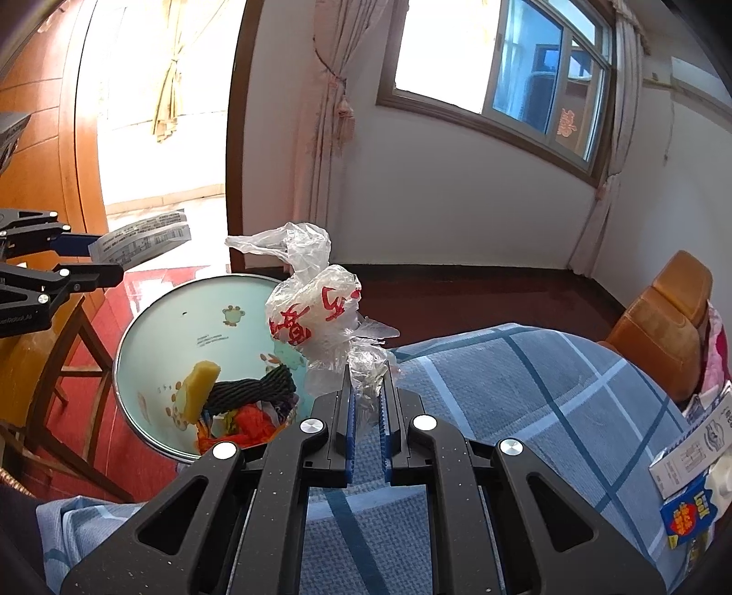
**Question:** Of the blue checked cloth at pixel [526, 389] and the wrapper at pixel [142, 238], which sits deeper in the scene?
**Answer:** I think the blue checked cloth.

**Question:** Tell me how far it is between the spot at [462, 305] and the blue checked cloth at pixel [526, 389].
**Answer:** About 131.2 centimeters.

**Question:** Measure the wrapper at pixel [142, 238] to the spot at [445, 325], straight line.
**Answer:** They're about 129.0 centimeters apart.

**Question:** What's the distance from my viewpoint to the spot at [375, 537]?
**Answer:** The spot at [375, 537] sits about 11.5 centimeters away.

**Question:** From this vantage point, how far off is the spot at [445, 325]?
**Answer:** Close to 130.6 centimeters.

